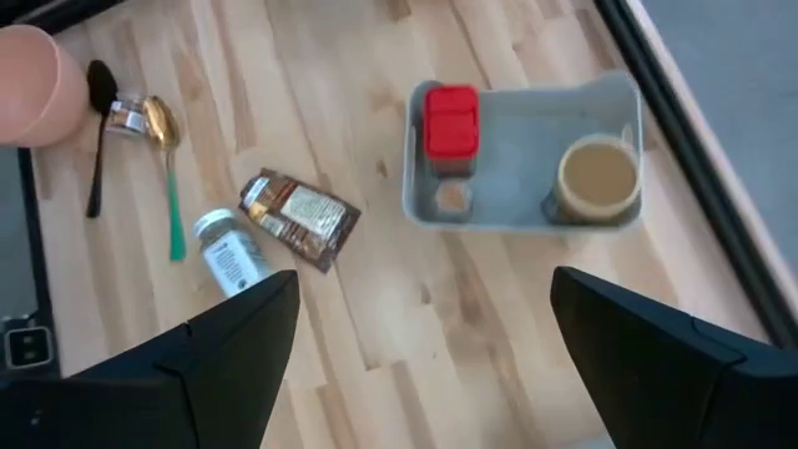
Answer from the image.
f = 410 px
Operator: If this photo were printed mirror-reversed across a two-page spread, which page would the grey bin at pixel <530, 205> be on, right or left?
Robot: left
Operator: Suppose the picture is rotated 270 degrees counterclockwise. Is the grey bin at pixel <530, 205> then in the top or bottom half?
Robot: bottom
